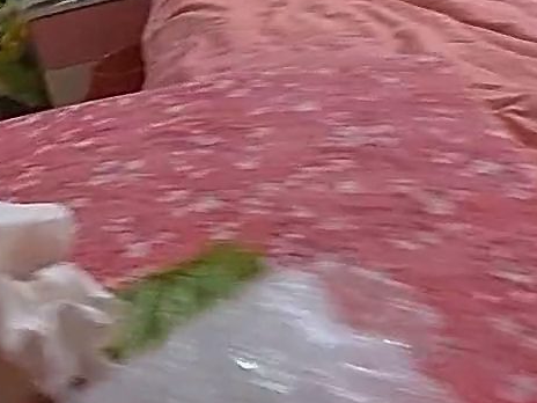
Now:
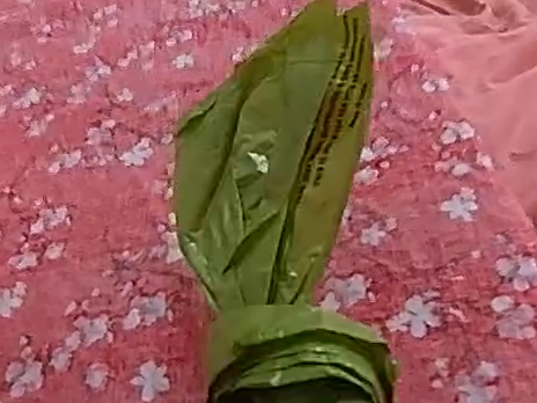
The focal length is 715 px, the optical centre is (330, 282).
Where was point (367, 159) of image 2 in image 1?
[519, 282]
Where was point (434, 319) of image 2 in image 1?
out of view
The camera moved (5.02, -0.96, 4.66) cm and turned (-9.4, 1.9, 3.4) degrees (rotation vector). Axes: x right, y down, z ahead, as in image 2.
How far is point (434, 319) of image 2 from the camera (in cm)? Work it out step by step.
Same point in image 1: out of view, so can't triangulate
Estimated depth ≈ 16.9 cm
